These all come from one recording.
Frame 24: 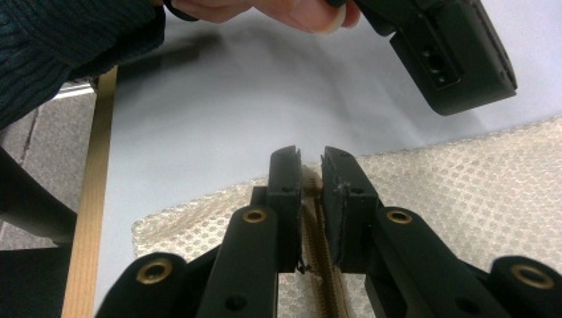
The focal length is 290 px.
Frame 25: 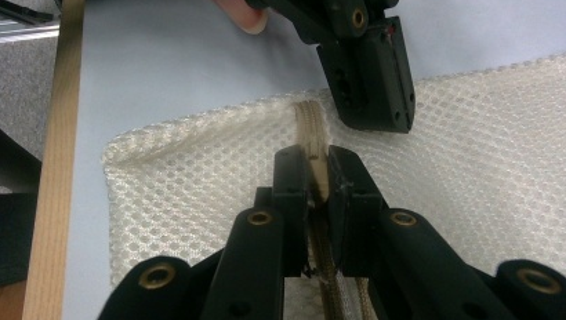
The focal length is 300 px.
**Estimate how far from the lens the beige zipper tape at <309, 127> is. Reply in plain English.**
Seen from the camera, the beige zipper tape at <309, 127> lies at a depth of 11 centimetres.

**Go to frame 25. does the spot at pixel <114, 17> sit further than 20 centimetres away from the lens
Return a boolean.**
False

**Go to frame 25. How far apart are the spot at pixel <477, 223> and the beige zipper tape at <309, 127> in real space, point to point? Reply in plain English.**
In the real scene, the spot at pixel <477, 223> and the beige zipper tape at <309, 127> are separated by 7 centimetres, point to point.

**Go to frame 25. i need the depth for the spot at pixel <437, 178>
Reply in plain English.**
The camera's distance to the spot at pixel <437, 178> comes out to 12 centimetres.

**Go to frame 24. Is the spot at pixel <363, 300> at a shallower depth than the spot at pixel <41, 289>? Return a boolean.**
True

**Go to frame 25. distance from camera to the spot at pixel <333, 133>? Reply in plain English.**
The camera depth at the spot at pixel <333, 133> is 11 centimetres.

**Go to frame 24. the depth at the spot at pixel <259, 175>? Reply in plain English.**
The spot at pixel <259, 175> is at a depth of 14 centimetres.

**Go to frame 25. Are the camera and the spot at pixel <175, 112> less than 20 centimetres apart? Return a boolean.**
True

